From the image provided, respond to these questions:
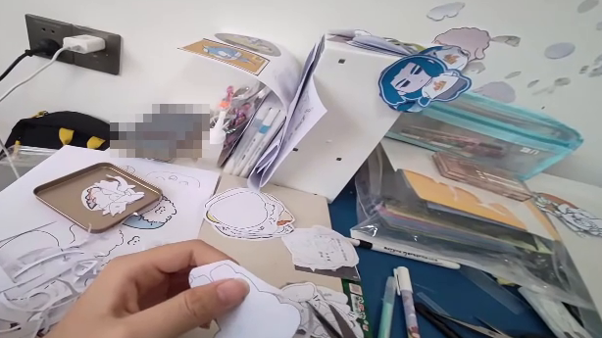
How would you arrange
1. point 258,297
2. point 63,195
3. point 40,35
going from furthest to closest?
point 40,35
point 63,195
point 258,297

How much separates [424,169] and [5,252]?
17.66 inches

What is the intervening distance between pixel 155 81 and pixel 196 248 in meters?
0.477

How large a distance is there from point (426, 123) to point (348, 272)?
0.288 metres

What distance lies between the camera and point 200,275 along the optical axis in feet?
0.483

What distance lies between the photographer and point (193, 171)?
1.233 ft

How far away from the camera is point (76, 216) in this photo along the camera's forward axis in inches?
9.96

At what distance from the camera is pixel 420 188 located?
1.258 ft

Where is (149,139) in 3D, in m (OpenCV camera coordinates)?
(-0.189, -0.051, 0.361)

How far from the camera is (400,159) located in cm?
43.8

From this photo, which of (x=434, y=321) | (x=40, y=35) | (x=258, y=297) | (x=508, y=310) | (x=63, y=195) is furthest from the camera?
(x=40, y=35)

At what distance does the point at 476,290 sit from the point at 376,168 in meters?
0.190

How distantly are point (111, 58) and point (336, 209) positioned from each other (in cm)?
48.3

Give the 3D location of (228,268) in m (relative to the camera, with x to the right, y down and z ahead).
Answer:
(-0.034, 0.063, 0.144)

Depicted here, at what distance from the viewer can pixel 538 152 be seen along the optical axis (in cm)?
49.7

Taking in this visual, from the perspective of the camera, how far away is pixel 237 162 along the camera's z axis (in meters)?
0.395

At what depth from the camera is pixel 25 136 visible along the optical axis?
0.487 meters

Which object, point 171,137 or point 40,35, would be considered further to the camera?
point 40,35

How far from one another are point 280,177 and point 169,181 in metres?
0.139

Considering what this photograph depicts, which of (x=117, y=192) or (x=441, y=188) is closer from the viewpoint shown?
(x=117, y=192)

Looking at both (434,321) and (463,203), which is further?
(463,203)

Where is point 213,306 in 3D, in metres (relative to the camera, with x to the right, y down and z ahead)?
(-0.036, 0.078, 0.127)

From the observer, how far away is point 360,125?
34.5 cm
